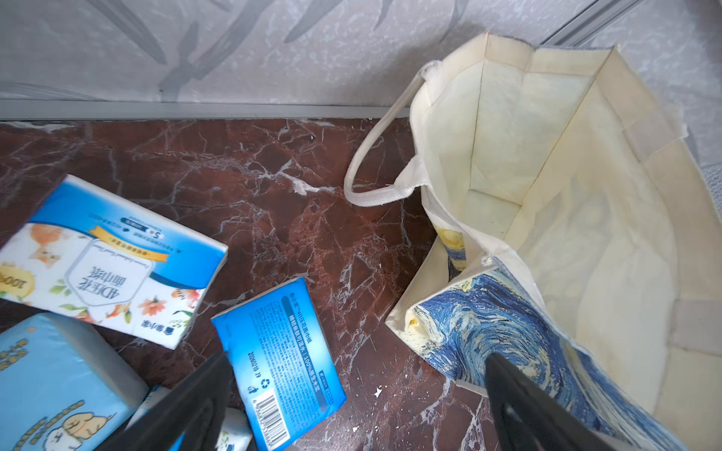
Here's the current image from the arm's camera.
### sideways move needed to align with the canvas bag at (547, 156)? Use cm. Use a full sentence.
The arm's lateral step to align the jaws with the canvas bag at (547, 156) is 29 cm right.

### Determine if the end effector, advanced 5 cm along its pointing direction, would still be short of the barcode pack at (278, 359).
Yep.

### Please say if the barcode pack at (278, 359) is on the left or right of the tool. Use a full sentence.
Aligning the TCP with the barcode pack at (278, 359) requires a shift to the left.

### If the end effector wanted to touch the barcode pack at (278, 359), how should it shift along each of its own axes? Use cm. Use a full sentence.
The TCP reaches the barcode pack at (278, 359) after a tool-frame translation of 8 cm left, 13 cm down and 10 cm forward.

